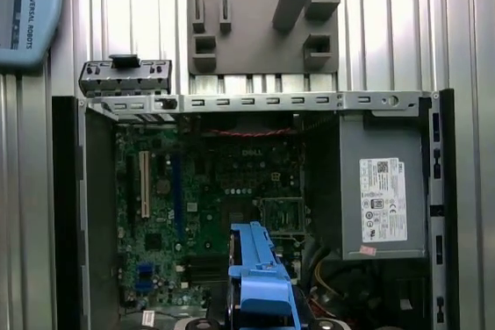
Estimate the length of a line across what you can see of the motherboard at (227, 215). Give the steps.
Real span ≈ 24.7 cm
Opposite edges: (117, 217), (306, 214)
Apparent span = √((306 - 117)² + (217 - 214)²) = 189 px
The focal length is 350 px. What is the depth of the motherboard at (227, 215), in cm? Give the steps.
Distance from the camera = focal length · real span / apparent span = 350 · 24.7 / 189 = 45.7 cm
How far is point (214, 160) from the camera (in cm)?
46.0
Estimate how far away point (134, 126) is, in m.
0.456
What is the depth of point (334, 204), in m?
0.344
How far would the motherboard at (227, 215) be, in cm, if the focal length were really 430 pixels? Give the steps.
Distance from the camera = focal length · real span / apparent span = 430 · 24.7 / 189 = 56.2 cm
